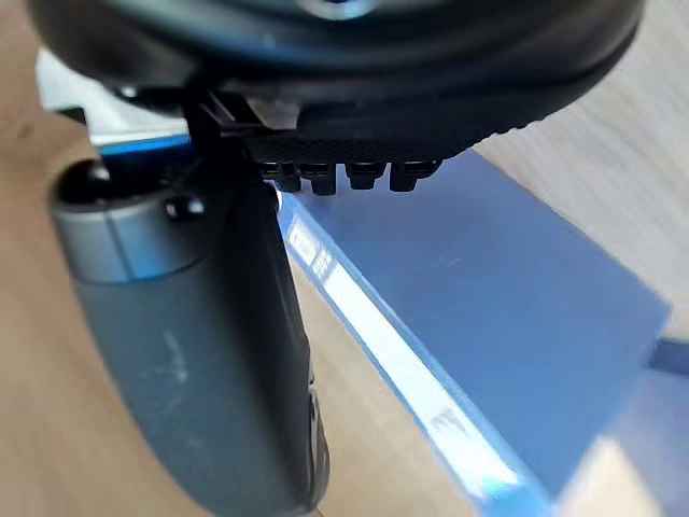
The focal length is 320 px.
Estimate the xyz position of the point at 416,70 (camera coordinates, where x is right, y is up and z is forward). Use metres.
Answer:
(0.009, 0.026, 0.044)

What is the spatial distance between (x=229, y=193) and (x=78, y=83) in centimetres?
2.5

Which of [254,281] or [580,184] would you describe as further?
[580,184]

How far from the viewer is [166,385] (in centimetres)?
5.8

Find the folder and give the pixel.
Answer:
(474,291)

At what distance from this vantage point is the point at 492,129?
62mm

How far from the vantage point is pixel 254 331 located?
0.061m

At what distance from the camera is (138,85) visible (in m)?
0.046

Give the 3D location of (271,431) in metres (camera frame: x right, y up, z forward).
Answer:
(-0.016, -0.035, 0.068)

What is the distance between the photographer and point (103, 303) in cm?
5.0

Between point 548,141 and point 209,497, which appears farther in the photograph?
point 548,141

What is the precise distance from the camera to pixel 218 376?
5.8 centimetres

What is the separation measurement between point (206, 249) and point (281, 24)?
3.2 centimetres

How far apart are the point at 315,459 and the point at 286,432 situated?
2.5 centimetres

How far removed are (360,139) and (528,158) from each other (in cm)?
25.7

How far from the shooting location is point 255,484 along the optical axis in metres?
0.072

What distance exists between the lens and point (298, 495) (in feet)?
0.257

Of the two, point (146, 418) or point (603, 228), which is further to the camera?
point (603, 228)
